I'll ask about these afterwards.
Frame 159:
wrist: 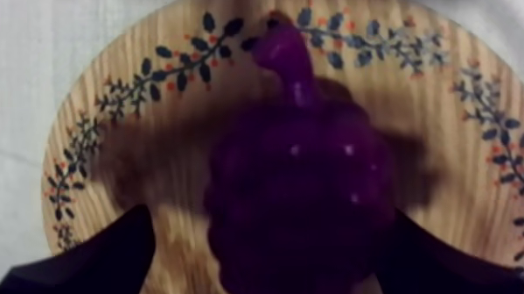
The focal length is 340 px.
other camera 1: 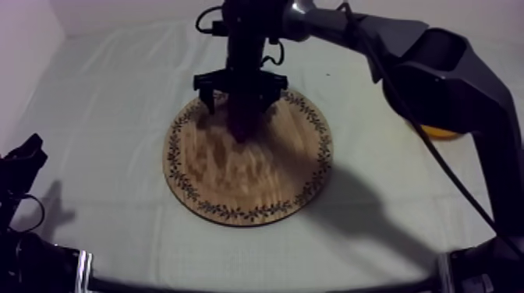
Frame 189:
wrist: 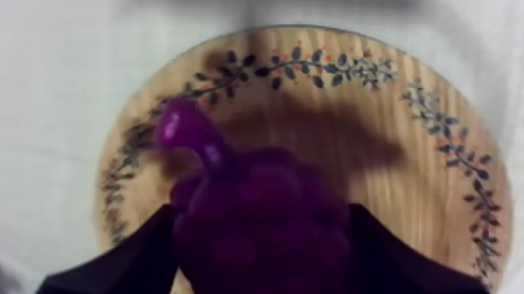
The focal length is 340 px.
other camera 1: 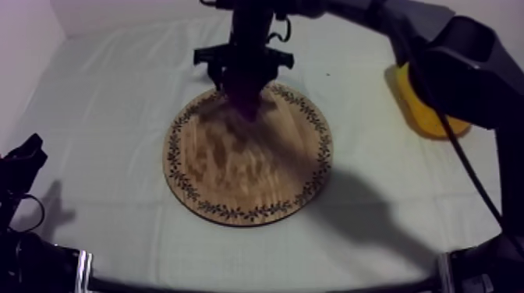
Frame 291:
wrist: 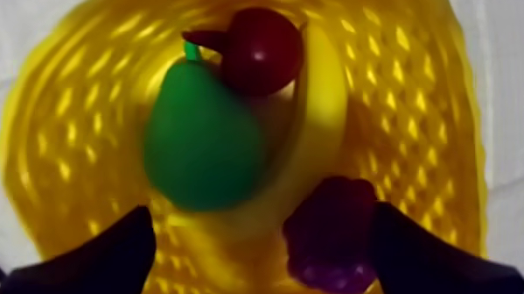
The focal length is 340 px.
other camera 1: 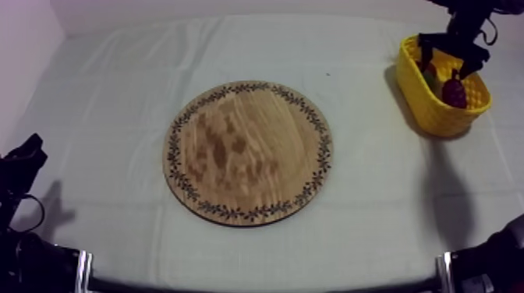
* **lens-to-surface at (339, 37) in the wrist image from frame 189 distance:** 171mm.
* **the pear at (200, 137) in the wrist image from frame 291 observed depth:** 158mm.
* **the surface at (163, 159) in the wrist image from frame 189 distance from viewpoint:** 218mm.
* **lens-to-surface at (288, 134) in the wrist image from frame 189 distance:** 197mm.
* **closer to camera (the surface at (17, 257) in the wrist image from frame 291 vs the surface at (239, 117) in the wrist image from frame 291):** The surface at (239, 117) in the wrist image from frame 291.
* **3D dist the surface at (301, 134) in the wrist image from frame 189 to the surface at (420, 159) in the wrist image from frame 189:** 72mm.
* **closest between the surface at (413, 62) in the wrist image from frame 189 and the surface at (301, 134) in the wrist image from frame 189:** The surface at (413, 62) in the wrist image from frame 189.
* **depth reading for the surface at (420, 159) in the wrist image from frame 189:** 183mm.
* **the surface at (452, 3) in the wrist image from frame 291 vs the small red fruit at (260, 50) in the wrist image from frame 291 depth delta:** 37mm.
